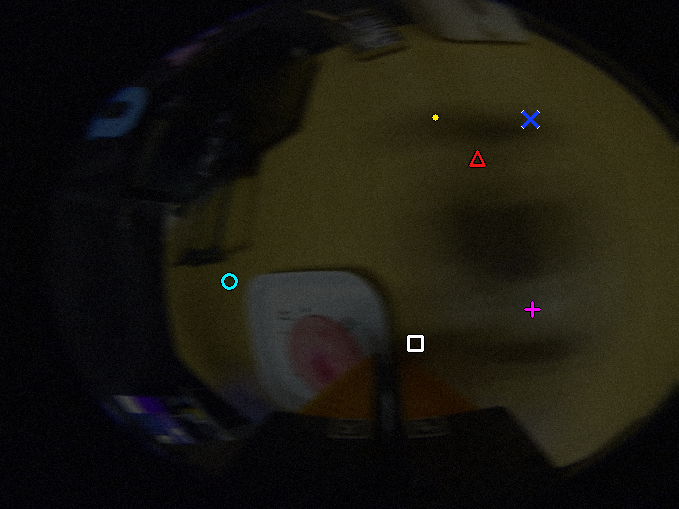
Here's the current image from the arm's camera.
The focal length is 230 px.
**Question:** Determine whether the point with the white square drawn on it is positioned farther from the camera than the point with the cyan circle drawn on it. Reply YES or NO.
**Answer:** NO.

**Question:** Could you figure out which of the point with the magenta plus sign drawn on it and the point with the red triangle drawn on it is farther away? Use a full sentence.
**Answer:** Of the point with the magenta plus sign drawn on it and the point with the red triangle drawn on it, the more distant from the viewpoint is the point with the red triangle drawn on it.

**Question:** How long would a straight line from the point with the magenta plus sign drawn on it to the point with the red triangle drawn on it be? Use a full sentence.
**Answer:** Straight-line distance, the point with the magenta plus sign drawn on it to the point with the red triangle drawn on it: 4.7 inches.

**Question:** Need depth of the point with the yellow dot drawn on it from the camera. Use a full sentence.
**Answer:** The range from the camera to the point with the yellow dot drawn on it is 5.2 inches.

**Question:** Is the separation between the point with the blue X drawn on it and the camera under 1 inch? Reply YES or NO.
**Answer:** NO.

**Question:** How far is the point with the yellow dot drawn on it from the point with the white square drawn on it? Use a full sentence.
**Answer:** The point with the yellow dot drawn on it and the point with the white square drawn on it are 7.7 inches apart.

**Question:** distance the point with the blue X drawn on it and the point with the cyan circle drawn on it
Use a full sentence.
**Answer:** The point with the cyan circle drawn on it lies at a distance from the point with the blue X drawn on it of about 15.2 inches.

